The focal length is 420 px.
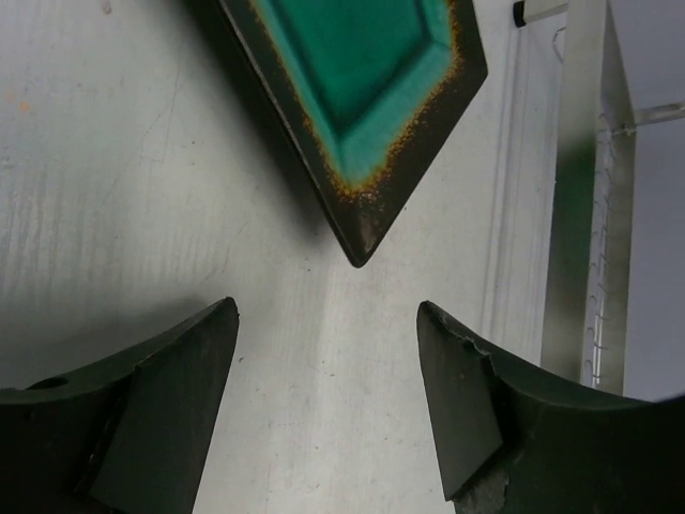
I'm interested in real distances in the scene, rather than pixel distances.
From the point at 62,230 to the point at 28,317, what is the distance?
0.025 meters

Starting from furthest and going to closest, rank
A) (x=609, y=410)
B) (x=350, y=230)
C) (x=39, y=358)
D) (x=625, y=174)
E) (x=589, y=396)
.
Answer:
(x=625, y=174), (x=350, y=230), (x=39, y=358), (x=589, y=396), (x=609, y=410)

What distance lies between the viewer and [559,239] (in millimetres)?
335

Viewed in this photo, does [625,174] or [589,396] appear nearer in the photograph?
[589,396]

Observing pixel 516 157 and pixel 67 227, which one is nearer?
pixel 67 227

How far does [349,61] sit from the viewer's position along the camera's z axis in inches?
7.73

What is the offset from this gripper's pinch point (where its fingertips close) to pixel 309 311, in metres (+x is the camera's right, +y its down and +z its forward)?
(-0.009, 0.006, 0.047)

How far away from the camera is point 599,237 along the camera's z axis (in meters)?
0.532

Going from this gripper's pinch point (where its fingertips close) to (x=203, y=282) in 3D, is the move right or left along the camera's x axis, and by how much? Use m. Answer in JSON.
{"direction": "left", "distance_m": 0.044}

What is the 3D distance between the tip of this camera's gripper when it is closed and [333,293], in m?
0.060

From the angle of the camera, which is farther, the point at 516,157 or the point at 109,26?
the point at 516,157

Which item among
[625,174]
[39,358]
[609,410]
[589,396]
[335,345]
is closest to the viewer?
[609,410]

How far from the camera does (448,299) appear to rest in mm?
309

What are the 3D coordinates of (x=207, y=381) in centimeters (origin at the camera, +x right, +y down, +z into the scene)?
(-3.9, 3.4, 11.9)

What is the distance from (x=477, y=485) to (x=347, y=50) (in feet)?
0.602

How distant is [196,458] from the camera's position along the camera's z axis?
4.40 inches

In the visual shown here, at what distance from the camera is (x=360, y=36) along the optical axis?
202mm

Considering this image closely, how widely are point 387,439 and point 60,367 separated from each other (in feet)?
0.613

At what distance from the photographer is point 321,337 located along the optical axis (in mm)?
203

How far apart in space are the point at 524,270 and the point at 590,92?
0.181 meters

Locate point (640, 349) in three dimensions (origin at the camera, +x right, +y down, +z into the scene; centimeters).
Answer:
(41.3, 12.0, 57.4)

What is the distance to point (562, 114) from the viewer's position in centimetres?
35.4

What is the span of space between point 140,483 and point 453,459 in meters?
0.071

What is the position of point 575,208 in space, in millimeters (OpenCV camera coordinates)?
(186, -44, 332)

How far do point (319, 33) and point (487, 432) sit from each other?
16.9 centimetres

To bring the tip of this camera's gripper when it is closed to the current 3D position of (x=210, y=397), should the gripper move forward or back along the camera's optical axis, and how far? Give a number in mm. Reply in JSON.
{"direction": "back", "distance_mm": 27}

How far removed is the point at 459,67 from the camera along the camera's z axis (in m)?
0.271
